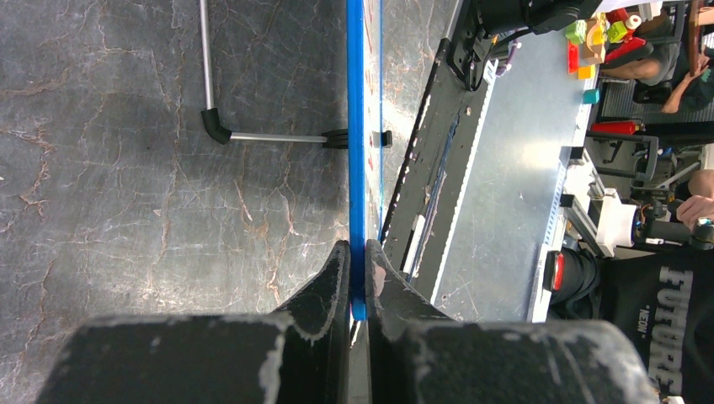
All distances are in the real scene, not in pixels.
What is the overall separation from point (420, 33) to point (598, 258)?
94.8 centimetres

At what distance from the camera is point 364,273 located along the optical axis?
0.105 metres

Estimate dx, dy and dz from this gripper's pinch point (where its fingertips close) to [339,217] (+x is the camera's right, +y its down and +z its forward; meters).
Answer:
(-0.019, -0.005, 0.192)

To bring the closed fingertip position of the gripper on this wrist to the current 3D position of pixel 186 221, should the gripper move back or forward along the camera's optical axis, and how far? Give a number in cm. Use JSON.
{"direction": "forward", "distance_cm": 9.5}

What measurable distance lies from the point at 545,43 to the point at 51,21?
2.295ft

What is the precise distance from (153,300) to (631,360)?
0.860 feet

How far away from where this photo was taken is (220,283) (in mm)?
265

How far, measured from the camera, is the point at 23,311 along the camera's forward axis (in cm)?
19.1

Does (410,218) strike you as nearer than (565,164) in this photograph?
Yes

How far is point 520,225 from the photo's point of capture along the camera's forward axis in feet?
2.095

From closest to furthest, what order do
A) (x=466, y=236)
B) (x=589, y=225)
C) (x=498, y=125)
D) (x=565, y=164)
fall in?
(x=466, y=236), (x=498, y=125), (x=565, y=164), (x=589, y=225)

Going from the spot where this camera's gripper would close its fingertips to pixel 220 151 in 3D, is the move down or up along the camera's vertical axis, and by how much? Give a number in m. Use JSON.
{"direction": "up", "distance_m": 0.055}

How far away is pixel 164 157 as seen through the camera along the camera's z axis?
9.10 inches

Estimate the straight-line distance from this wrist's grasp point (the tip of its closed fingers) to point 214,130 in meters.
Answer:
0.156

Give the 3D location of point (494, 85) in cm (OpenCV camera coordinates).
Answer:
(19.2, -17.1, 52.7)

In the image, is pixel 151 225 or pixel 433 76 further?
pixel 433 76

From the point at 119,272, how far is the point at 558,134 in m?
0.775

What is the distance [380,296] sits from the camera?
8.8cm

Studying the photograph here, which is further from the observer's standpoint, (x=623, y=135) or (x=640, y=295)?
(x=623, y=135)

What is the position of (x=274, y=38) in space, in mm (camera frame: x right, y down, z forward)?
(-67, -126, 277)

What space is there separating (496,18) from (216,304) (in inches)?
17.39

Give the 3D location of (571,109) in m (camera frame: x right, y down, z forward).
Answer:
(0.451, -0.202, 0.782)

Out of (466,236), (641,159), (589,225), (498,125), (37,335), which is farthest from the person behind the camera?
(641,159)

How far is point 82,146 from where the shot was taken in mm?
201

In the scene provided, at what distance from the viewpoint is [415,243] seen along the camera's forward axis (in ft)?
1.402

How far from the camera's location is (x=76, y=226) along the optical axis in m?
0.203

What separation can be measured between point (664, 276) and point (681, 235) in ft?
0.357
